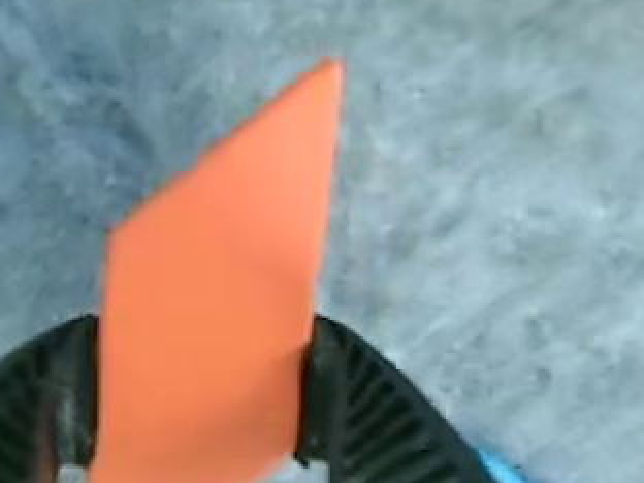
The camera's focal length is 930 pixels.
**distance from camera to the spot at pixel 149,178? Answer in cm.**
14.7

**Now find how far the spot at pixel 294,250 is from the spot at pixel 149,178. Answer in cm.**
4.4

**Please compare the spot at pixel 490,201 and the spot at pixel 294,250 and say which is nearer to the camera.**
spot at pixel 294,250

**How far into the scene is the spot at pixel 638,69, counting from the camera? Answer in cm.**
16.6

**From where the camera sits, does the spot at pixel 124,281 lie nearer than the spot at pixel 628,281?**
yep

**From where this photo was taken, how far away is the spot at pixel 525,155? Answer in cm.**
16.2

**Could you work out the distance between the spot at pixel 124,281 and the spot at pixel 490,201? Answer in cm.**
7.4

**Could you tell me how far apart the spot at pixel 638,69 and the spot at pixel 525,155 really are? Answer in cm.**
2.6

